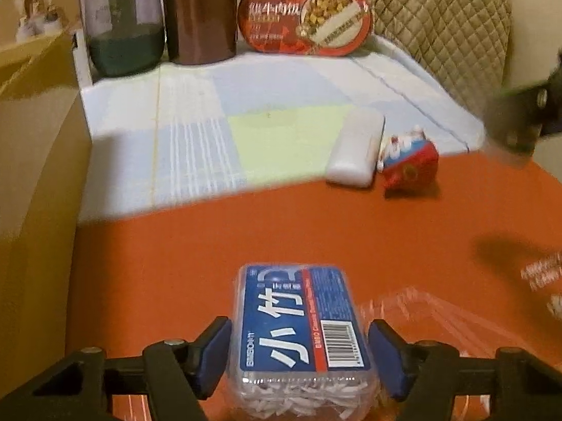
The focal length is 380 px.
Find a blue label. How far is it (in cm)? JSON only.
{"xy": [303, 343], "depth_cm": 13.1}
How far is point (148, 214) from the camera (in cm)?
26.7
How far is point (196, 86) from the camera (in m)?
0.45
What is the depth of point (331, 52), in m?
0.55
